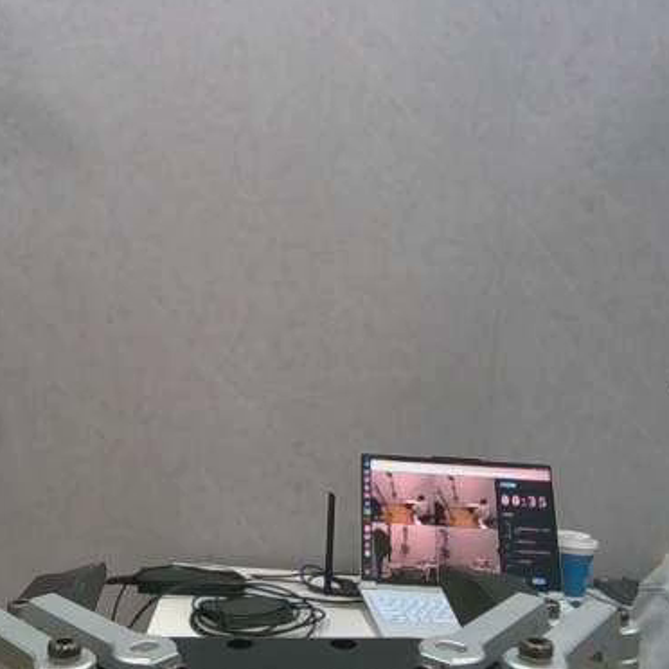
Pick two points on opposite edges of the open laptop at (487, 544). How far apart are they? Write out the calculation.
Real size ≈ 33.6 cm
Edges: (362, 544), (556, 544)
Size in the image = 556 - 362 = 194 px
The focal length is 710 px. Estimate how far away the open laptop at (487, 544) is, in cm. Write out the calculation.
Depth = focal length · real size / size in the image = 710 · 33.6 / 194 = 123.0 cm
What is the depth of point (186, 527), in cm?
142.1
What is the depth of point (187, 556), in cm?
142.2
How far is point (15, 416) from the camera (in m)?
1.415
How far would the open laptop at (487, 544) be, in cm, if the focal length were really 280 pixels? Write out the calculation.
Depth = focal length · real size / size in the image = 280 · 33.6 / 194 = 48.5 cm
